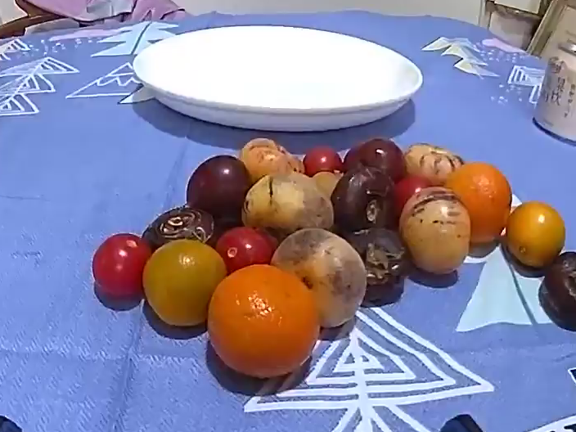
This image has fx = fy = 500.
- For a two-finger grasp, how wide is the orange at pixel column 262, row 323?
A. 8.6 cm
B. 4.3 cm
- B.
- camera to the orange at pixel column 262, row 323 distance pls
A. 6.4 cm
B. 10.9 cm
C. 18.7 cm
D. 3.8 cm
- C.
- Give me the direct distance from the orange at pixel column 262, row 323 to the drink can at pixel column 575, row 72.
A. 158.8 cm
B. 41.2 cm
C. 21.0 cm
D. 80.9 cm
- B.
